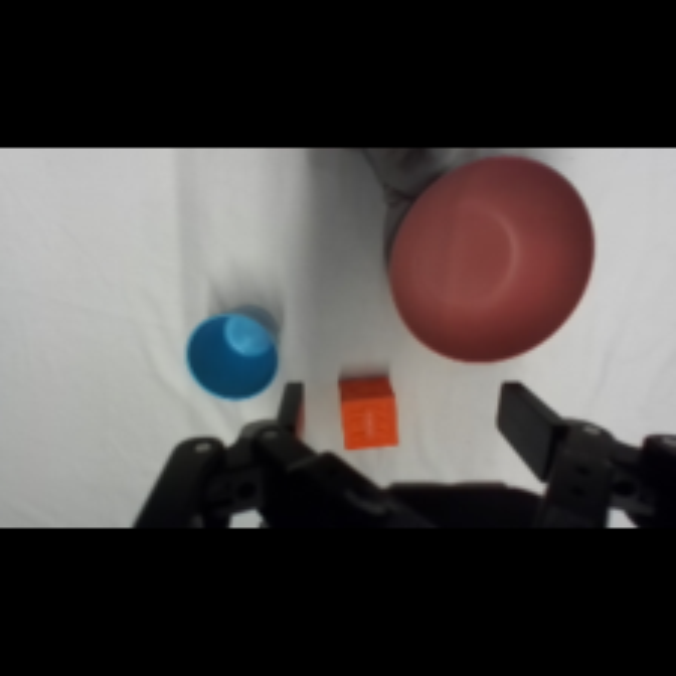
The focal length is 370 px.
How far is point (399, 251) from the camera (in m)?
0.329
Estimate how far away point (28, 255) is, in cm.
36.0
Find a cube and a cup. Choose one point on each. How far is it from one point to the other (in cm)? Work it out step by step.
Cube: at (366, 411), depth ≈ 36.2 cm
Cup: at (230, 357), depth ≈ 38.3 cm
Gap across the image ≈ 15.1 cm
Depth gap = 38.3 - 36.2 = 2.1 cm
Total distance = √(gap across the image² + depth gap²) = √(15.1² + 2.1²) = 15.2 cm
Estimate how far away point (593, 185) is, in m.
0.353
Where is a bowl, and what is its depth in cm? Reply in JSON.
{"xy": [490, 258], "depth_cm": 36.7}
